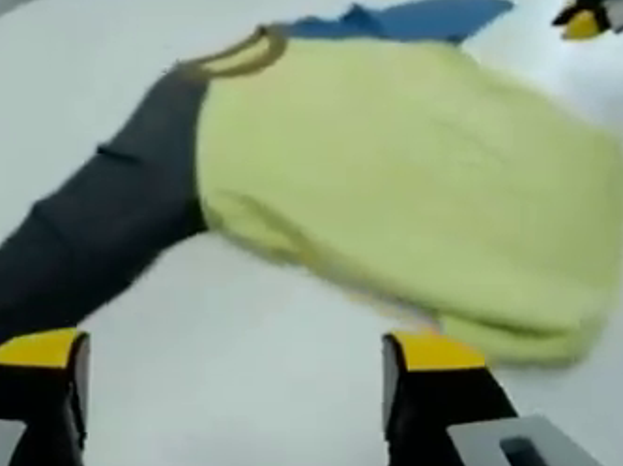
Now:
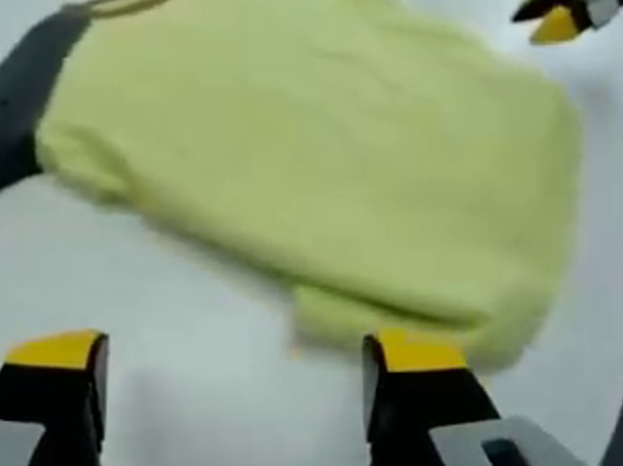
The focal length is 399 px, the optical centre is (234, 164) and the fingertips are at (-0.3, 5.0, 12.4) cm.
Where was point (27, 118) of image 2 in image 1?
[176, 179]
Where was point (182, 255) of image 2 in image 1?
[347, 299]
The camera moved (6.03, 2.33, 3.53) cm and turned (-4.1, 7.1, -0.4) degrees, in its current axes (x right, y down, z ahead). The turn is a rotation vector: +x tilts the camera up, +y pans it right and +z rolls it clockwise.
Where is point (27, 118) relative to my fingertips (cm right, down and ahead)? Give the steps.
In image 1: (176, 179)
Lens distortion: too large to triangulate
Depth by eye ≈ 25.6 cm
Right of the camera ≈ -14.8 cm
Down from the camera ≈ -3.2 cm
From the fingertips = (right, down, depth) - fingertips = (-14.8, -3.2, 25.6) - (-0.3, 5.0, 12.4) = (-14.5, -8.2, 13.2) cm
Between the fingers? no
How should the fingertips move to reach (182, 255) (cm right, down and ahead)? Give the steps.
In image 1: (347, 299)
Lens distortion: too large to triangulate
Depth by eye ≈ 19.5 cm
Right of the camera ≈ -2.6 cm
Down from the camera ≈ 4.6 cm
From the fingertips = (right, down, depth) - fingertips = (-2.6, 4.6, 19.5) - (-0.3, 5.0, 12.4) = (-2.3, -0.4, 7.1) cm
Between the fingers? no
